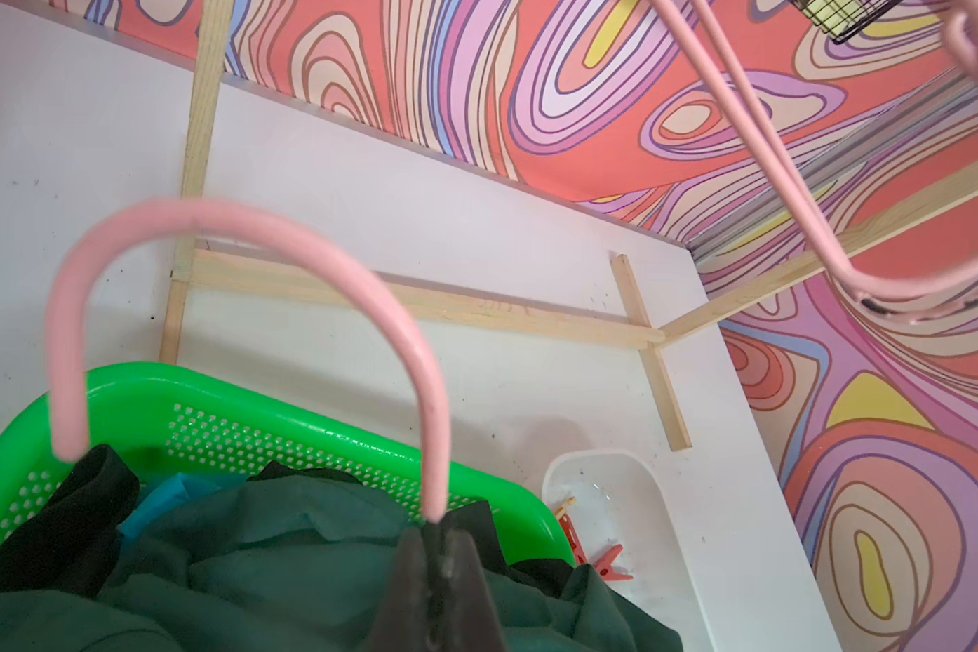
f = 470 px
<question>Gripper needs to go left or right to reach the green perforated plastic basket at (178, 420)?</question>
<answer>Left.</answer>
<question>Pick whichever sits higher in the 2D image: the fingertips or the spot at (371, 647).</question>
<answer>The fingertips.</answer>
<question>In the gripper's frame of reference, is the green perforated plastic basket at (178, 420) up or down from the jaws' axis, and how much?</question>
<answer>Down: 0.117 m.</answer>
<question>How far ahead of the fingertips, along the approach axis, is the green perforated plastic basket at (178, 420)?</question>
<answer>0.173 m.</answer>
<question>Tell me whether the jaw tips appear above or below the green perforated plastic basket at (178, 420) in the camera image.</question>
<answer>Below.</answer>
